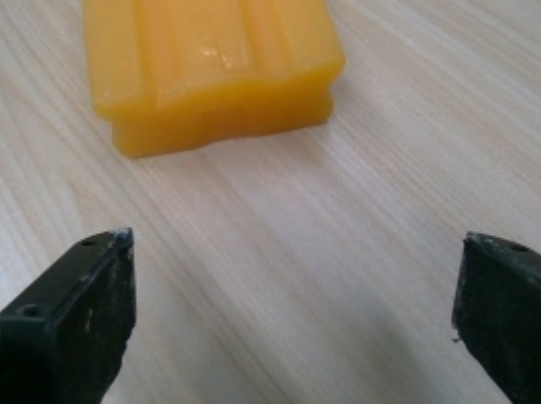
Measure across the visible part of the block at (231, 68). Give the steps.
Physical size ≈ 7.1 cm
Endpoints: (88, 68), (342, 68)
Size in pixels = 342 - 88 = 254 px
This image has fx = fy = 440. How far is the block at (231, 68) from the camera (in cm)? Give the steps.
Distance from the camera = focal length × physical size / size in pixels = 440 × 7.1 / 254 = 12.3 cm
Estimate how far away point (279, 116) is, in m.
0.139
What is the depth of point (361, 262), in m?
0.131
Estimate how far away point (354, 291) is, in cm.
12.8
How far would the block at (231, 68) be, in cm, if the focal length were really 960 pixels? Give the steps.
Distance from the camera = focal length × physical size / size in pixels = 960 × 7.1 / 254 = 26.8 cm
